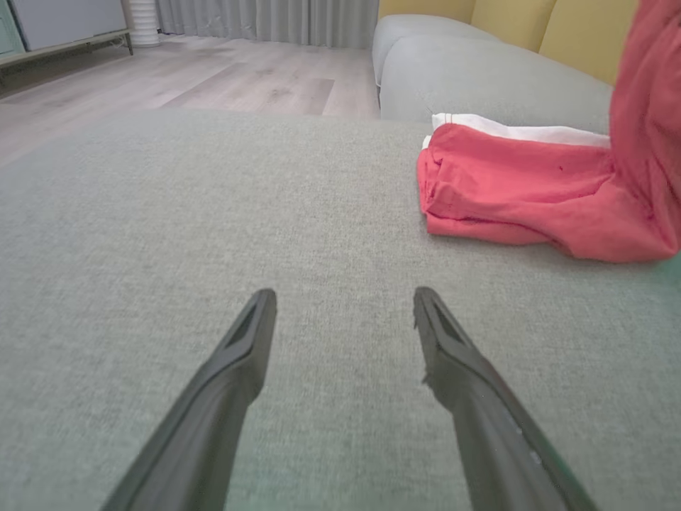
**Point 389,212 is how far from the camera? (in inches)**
9.1 in

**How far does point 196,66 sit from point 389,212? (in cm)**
251.4 cm

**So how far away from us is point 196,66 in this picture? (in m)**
2.239 m

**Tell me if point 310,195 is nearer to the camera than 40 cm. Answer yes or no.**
Yes

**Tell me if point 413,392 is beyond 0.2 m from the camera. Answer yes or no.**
No

